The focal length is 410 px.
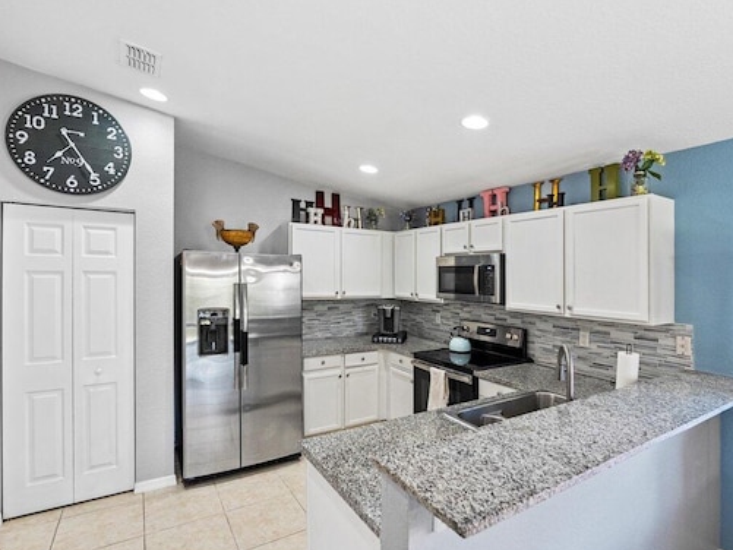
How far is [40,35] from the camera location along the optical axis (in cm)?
232

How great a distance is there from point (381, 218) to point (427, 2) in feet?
10.7

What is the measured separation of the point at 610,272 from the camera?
239 cm

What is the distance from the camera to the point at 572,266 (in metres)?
2.61

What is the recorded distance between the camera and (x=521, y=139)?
2479 mm

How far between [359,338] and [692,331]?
3.08m

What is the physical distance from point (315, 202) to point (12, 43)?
2489mm

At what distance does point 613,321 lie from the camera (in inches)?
94.8

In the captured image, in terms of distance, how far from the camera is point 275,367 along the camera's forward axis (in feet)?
11.2

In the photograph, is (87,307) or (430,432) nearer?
(430,432)

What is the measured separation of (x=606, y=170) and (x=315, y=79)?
6.40 ft

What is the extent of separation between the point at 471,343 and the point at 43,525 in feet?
10.9

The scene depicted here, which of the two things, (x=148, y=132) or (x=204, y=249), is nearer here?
(x=148, y=132)

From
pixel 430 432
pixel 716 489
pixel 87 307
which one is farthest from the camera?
pixel 87 307

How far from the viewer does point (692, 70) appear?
1604mm

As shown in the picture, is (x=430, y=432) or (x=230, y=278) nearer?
(x=430, y=432)

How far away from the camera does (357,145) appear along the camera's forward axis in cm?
307

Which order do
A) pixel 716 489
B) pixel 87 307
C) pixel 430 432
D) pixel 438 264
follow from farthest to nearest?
pixel 438 264
pixel 87 307
pixel 716 489
pixel 430 432

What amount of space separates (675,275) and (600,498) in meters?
1.55

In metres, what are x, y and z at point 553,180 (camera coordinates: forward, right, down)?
(3.02, 1.45, -0.73)

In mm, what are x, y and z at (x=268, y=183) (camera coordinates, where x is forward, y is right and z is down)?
(4208, -979, -931)

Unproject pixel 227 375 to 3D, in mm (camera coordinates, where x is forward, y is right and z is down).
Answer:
(3225, -1057, 772)

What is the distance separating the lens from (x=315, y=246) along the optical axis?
13.2 ft
